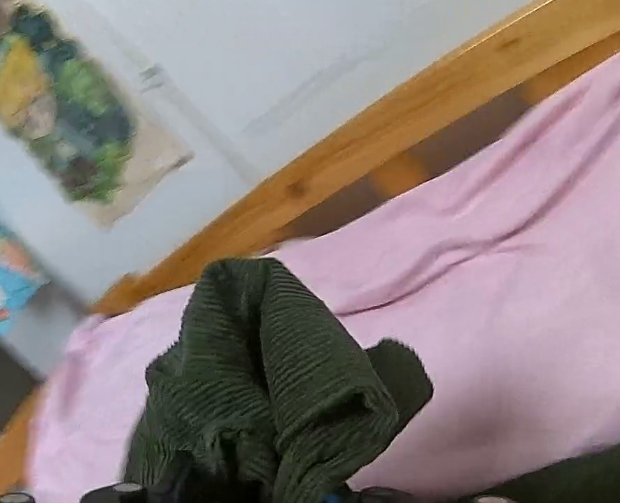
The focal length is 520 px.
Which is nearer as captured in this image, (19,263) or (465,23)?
(465,23)

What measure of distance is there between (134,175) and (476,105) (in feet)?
1.673

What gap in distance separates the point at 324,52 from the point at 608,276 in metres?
0.398

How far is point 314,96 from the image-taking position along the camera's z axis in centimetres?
61.4

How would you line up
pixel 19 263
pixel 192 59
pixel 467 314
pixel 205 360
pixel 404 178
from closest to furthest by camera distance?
1. pixel 205 360
2. pixel 467 314
3. pixel 404 178
4. pixel 192 59
5. pixel 19 263

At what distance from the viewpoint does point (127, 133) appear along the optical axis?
0.724 meters

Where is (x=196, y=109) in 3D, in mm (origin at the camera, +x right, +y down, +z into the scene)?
(-144, -192, 670)

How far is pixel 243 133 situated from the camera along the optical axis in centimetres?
67.1

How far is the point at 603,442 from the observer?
26.0cm

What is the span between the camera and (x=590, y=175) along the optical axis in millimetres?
383

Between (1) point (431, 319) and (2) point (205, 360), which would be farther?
(1) point (431, 319)

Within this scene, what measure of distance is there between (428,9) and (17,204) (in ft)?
2.624

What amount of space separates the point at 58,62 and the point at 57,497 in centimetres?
61.0

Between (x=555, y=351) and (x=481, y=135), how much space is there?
0.257 metres

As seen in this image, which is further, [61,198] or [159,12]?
[61,198]

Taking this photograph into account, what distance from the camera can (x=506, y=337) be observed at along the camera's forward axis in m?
0.365

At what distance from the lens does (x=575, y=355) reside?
30.6 cm

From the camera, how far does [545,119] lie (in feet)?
1.456

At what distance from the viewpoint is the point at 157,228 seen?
81.5 cm

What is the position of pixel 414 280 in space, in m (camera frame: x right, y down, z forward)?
(0.097, 0.025, 0.483)

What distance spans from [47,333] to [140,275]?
422mm

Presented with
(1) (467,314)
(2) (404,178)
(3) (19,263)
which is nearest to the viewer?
(1) (467,314)

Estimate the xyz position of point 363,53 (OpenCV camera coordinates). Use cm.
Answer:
(6.3, -22.6, 56.4)
